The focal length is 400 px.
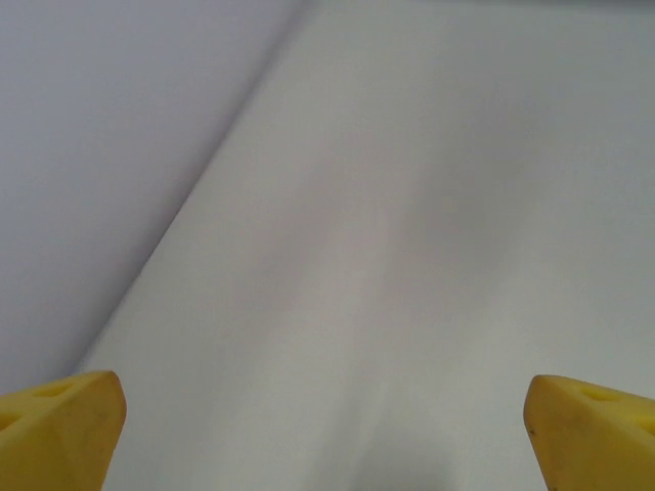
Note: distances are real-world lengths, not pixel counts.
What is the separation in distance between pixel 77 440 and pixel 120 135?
1.490 feet

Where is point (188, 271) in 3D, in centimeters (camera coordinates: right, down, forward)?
(-16.8, 3.2, 49.9)

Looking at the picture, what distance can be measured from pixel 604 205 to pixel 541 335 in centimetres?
14.4

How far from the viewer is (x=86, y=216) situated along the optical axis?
1.491 ft

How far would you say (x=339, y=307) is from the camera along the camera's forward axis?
1.384ft

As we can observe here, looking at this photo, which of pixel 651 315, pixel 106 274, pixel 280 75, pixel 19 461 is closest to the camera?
pixel 19 461

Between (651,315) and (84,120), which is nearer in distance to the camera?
(651,315)

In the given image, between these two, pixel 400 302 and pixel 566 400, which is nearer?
pixel 566 400

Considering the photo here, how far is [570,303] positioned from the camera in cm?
35.4

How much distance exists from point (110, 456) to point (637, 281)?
40.9cm

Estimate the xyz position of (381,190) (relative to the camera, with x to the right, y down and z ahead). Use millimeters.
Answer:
(67, -64, 470)

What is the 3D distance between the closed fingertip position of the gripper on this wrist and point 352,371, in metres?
0.309

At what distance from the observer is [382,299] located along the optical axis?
0.412 m

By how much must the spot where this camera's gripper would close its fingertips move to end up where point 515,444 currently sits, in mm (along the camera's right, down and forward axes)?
(153, 126, 228)

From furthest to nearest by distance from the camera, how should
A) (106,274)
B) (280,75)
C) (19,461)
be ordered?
(280,75) → (106,274) → (19,461)

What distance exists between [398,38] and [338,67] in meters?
0.096

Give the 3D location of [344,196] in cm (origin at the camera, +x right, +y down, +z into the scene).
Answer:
(2.4, -5.8, 48.2)

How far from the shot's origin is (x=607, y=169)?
39.8 cm

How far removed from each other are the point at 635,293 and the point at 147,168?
1.755ft

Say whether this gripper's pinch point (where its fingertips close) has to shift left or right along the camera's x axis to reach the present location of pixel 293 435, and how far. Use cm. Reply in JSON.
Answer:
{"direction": "left", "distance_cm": 3.1}

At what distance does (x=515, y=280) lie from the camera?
1.245 ft

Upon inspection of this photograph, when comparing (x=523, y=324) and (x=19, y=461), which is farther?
(x=523, y=324)

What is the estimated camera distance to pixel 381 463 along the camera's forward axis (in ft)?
1.133

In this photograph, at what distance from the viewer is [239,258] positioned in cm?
48.6

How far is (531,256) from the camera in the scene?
385 mm

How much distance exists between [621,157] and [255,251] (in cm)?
40.3

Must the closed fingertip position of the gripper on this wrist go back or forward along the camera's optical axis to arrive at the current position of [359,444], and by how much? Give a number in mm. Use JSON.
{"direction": "forward", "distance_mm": 265}
